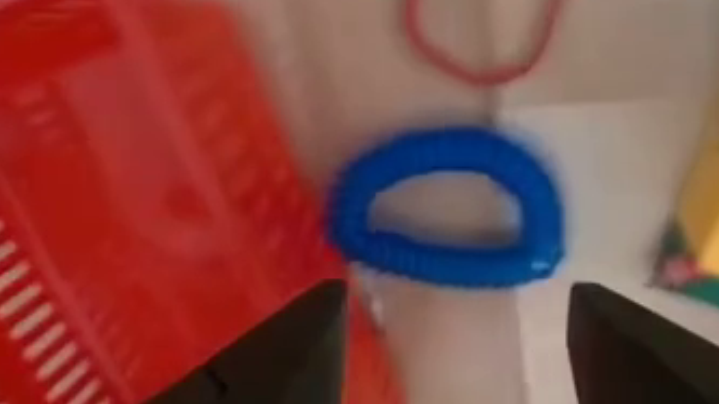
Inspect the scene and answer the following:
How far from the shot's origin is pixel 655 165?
0.158m

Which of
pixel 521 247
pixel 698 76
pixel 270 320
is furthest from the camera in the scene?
pixel 521 247

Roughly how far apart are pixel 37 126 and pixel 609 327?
16.4 centimetres

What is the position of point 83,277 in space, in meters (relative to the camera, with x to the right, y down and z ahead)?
(-0.082, 0.022, 0.213)

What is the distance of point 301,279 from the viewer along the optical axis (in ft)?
0.509

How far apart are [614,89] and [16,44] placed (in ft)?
0.420

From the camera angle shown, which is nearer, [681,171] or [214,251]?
[681,171]

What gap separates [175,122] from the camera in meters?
0.122

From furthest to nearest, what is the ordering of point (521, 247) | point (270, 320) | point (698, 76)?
point (521, 247)
point (698, 76)
point (270, 320)

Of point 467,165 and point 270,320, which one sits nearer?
point 270,320

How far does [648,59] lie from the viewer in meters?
0.148

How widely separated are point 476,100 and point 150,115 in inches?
3.36

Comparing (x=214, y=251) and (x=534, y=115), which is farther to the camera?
(x=214, y=251)

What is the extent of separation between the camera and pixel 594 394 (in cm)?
9.2

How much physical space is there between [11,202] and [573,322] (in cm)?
16.7

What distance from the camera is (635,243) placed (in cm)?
16.7

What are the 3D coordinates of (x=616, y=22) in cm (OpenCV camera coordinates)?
(5.6, -3.9, 14.7)

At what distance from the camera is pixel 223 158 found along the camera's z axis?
0.442ft

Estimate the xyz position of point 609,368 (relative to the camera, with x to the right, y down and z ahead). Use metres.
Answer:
(0.032, 0.021, 0.087)

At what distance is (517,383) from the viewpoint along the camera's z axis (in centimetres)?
19.3

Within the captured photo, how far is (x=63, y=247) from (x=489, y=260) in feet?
0.407

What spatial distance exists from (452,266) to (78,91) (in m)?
0.108

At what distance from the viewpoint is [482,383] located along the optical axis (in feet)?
0.643
